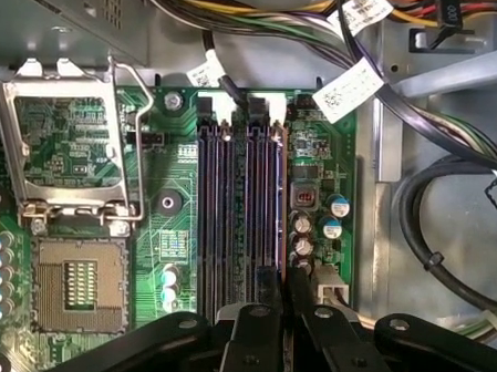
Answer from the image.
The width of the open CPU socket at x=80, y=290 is 4.0 centimetres.
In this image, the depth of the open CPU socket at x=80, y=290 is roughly 19.0 centimetres.
